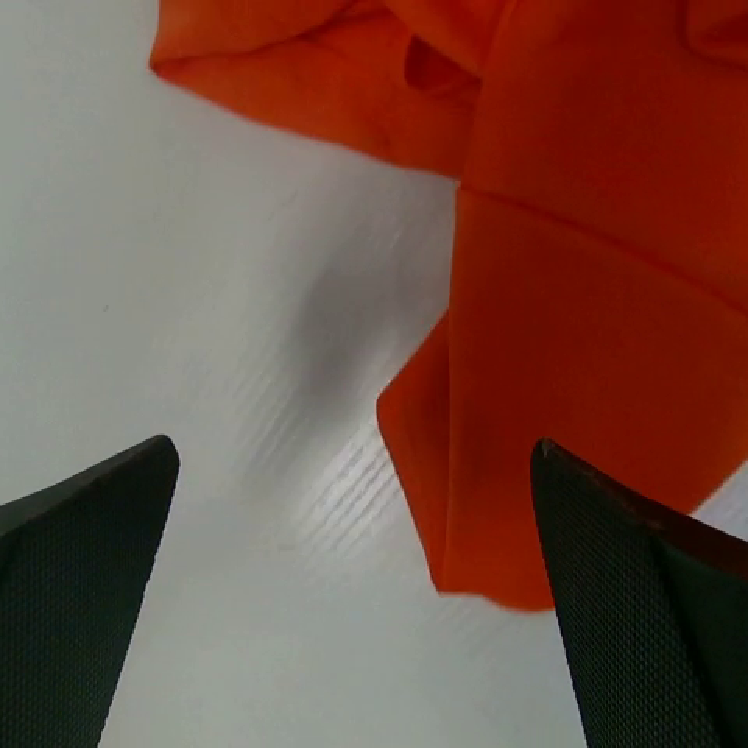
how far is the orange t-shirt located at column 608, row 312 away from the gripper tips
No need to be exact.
The gap is 3 inches.

